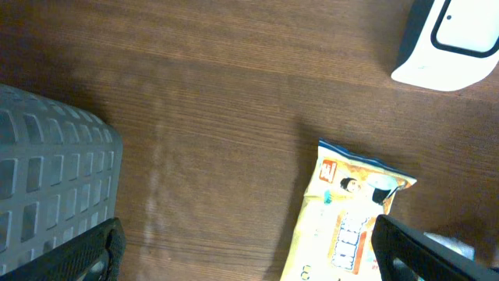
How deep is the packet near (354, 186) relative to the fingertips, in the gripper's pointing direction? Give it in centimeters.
roughly 18.3 centimeters
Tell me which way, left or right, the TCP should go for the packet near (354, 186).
right
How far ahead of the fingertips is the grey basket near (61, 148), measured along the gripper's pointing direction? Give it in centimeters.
roughly 11.2 centimeters
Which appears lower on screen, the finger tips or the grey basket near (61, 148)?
the finger tips
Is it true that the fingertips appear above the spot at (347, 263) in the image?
yes
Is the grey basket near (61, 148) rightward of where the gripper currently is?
no
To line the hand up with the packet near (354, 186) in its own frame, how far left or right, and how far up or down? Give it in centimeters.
right by 12.7 centimeters, then down by 11.3 centimeters
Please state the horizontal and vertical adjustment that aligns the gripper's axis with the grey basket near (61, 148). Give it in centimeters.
left by 15.7 centimeters, then down by 2.5 centimeters
